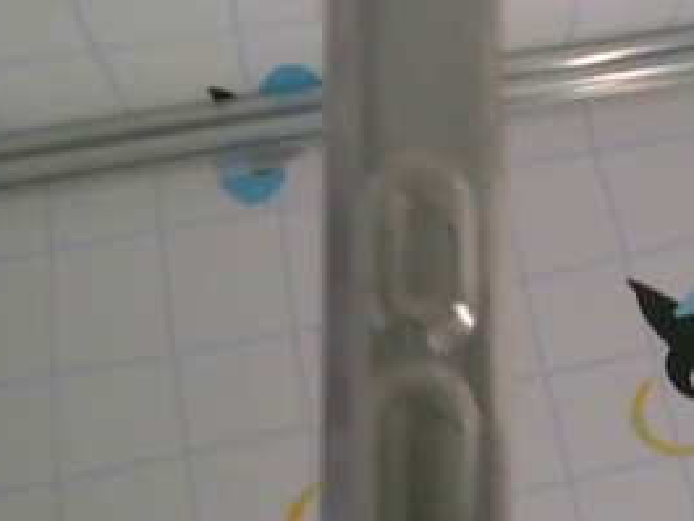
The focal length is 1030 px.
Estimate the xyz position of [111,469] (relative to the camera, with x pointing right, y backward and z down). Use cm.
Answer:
(-15.1, -68.4, 13.6)

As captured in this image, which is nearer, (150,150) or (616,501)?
(616,501)

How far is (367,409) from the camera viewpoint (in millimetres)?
79

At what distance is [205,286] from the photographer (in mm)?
728

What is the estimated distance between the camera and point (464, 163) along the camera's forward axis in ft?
0.266

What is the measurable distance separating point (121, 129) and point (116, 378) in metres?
0.176

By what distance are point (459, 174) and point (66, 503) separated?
2.120ft

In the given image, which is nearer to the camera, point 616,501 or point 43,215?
point 616,501

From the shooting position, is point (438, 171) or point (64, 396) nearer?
point (438, 171)

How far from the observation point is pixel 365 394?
3.12 inches

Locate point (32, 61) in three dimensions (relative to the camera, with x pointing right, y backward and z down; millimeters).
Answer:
(-198, -680, -126)

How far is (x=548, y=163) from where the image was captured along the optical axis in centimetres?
75.0

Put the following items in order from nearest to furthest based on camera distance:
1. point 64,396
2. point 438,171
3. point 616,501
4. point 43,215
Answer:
1. point 438,171
2. point 616,501
3. point 64,396
4. point 43,215

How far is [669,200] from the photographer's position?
0.733 m

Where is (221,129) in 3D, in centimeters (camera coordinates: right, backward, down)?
(-8.7, -74.5, -9.2)

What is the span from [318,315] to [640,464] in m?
0.241

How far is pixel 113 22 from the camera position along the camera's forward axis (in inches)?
25.85

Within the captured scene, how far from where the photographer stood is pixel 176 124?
2.454 feet

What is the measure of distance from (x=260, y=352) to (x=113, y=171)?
0.561 feet

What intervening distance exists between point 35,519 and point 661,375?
1.381 feet

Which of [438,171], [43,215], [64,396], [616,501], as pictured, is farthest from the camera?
[43,215]

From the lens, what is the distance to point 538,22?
72.2 centimetres
